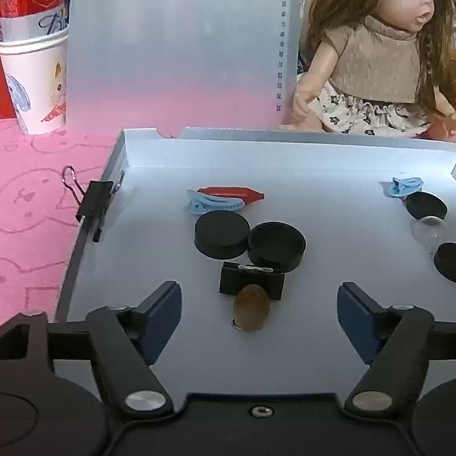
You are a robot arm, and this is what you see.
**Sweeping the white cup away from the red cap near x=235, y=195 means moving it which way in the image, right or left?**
left

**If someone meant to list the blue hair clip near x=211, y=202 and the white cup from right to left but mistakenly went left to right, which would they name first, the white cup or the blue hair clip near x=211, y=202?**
the white cup

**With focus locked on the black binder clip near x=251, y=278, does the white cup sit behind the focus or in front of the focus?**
behind the focus

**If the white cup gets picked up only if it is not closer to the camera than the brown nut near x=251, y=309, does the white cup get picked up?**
yes

